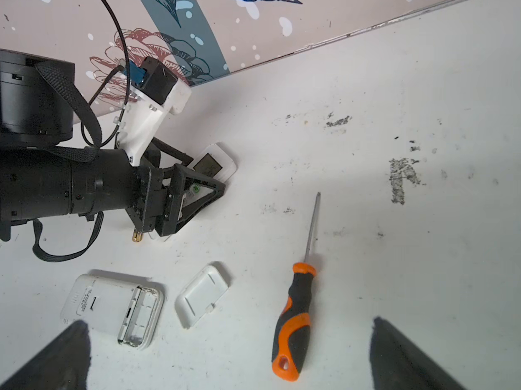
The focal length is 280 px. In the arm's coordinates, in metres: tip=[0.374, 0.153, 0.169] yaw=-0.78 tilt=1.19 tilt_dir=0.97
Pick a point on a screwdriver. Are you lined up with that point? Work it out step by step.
Screwdriver: pixel (292, 332)
Spot straight below the gripper: (315, 378)
Error right in the image ~ -0.008 m
Error up in the image ~ 0.025 m
Image right, in the arm's axes = (cos(yaw), sin(yaw)) = (cos(-0.78), sin(-0.78)) = (0.711, -0.703)
Image up, in the arm's axes = (-sin(yaw), cos(yaw)) = (0.703, 0.711)
Move = error right * image right + error up * image up = -0.008 * (0.711, -0.703) + 0.025 * (0.703, 0.711) = (0.012, 0.023) m
Goal = tip + move = (0.374, 0.153) + (0.012, 0.023) = (0.386, 0.176) m
Distance to move = sqrt(0.012**2 + 0.023**2) = 0.026 m
Lined up (within 0.02 m)? 0.026 >= 0.02, so no
